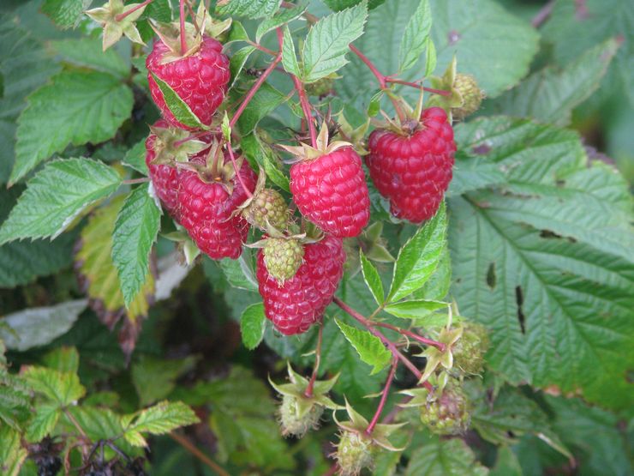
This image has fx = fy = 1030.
<question>How far do you reckon the spot at pixel (514, 341) is from the ripe red raspberry seen at (414, 165) (centimetres)?</question>
<answer>Approximately 7.9 cm.</answer>
<question>Which is farther out, the unripe green raspberry seen at (447, 412) or the spot at pixel (514, 341)?</question>
<answer>The spot at pixel (514, 341).</answer>
<question>Identify whichever of the spot at pixel (430, 247) and the spot at pixel (472, 23) lies farther from the camera.</question>
<answer>It's the spot at pixel (472, 23).</answer>
